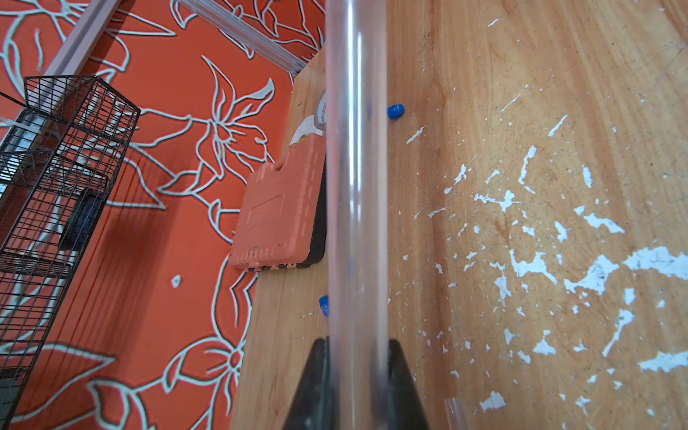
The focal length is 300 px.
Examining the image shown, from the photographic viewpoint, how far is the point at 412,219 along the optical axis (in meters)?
0.322

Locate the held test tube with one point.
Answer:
(356, 162)

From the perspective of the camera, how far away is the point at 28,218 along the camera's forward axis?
474mm

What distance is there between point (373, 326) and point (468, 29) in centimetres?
36.9

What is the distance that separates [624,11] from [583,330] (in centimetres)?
22.1

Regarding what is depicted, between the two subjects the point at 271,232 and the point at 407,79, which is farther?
the point at 271,232

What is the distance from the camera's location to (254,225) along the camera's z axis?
0.549 metres

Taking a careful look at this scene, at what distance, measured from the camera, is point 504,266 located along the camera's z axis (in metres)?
0.231

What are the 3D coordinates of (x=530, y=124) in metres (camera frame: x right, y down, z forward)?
(0.160, -0.072, 0.238)

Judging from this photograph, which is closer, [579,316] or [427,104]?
[579,316]

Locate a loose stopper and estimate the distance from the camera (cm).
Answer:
(395,111), 37.8 cm

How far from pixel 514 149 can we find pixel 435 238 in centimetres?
10.5

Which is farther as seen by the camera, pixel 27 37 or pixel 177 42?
pixel 177 42

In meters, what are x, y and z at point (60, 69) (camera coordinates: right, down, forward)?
(-0.466, -0.226, 0.507)

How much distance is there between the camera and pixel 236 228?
0.661m

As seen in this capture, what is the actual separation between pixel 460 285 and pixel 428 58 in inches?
10.67

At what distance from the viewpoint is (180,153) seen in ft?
2.058

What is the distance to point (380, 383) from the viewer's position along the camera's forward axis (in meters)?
0.068

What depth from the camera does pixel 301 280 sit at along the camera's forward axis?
48.2 centimetres
